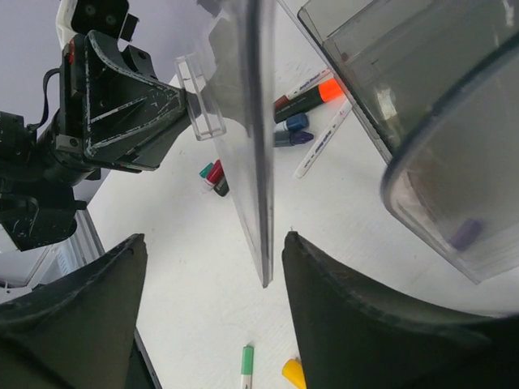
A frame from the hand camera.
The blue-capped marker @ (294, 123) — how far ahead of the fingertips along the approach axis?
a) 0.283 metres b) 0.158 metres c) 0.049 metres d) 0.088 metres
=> a
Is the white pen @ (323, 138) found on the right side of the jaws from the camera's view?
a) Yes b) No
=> a
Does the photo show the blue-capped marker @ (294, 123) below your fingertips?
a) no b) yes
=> a
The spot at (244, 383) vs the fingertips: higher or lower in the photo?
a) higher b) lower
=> b
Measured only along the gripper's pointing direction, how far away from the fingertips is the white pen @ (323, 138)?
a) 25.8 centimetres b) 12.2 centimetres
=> a
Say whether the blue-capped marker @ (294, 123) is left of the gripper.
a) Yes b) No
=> b
